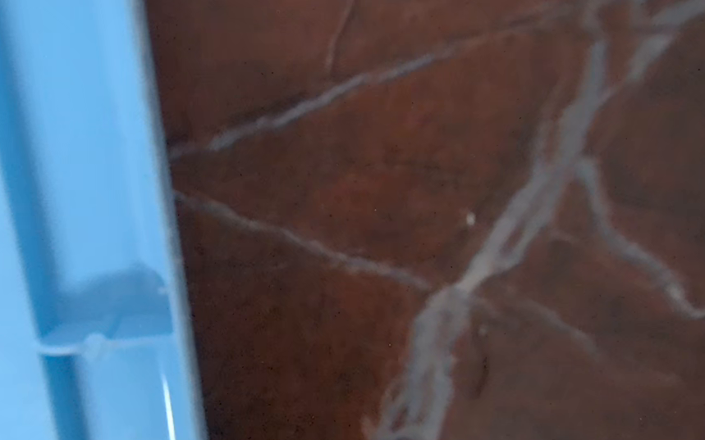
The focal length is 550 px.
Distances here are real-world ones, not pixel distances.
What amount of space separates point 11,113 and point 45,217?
0.014 m

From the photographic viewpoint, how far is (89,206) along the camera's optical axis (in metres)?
0.075

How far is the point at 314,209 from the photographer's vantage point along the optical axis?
0.270 feet

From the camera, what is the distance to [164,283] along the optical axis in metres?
0.077

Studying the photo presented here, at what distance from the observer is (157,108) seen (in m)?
0.076

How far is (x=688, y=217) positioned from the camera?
0.292 ft

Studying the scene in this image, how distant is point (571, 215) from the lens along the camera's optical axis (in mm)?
87

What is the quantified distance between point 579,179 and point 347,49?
0.036 meters

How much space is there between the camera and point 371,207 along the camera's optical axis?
0.083 metres

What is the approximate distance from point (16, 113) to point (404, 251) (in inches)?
2.32

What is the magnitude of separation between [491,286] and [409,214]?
1.6 cm

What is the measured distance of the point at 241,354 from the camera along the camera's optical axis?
0.277ft

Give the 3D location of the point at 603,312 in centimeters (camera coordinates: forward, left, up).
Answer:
(9.0, -3.5, -1.3)

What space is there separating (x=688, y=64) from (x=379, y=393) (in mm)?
59

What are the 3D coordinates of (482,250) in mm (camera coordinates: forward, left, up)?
(86, -18, -5)

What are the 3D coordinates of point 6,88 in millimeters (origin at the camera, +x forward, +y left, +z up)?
(71, 48, 17)

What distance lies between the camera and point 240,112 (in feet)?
0.258
